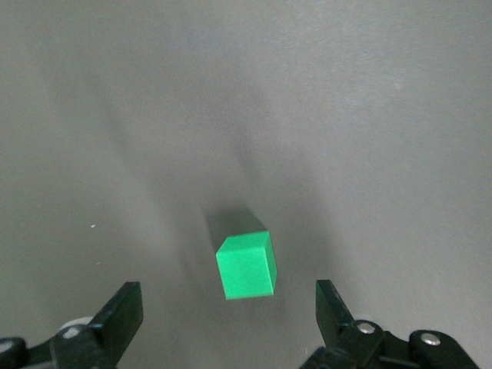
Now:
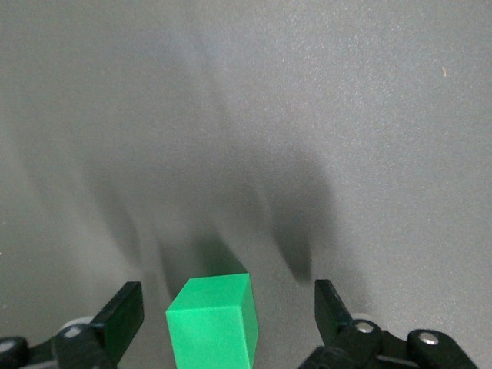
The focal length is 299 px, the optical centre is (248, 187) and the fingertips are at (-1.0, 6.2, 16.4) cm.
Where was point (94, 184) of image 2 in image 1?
[155, 173]
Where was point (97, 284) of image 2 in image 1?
[159, 247]
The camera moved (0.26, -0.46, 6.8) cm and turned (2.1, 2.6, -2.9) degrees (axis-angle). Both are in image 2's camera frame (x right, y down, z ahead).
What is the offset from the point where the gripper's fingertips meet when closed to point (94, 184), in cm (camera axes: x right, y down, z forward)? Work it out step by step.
Match in image 1: (155, 173)
Lens distortion: small
With the camera's turn undone = (155, 173) rotated by (-2.1, -2.6, 2.9) degrees = (141, 179)
Disparity in x = 141 − 94 = 47 px
Pixels from centre = 141 − 248 = -107 px
Depth = (focal length × move right − pixels from centre × move ahead) ÷ disparity = (299 × 0.26 − (-107) × 6.8) ÷ 47 = (77.74 − (-727.6)) ÷ 47 = 805.34 ÷ 47 = 17.1 cm
Right of the camera = (x − centre x) × depth ÷ focal length = (94 − 248) × 17.1 ÷ 299 = -8.8 cm
Down from the camera = (y − centre y) × depth ÷ focal length = (184 − 187) × 17.1 ÷ 299 = -0.2 cm
Offset = (right, down, depth) − fingertips = (-8.8, -0.2, 17.1) − (-1.0, 6.2, 16.4) = (-7.8, -6.4, 0.7) cm
Would the fingertips close on that exact spot? no
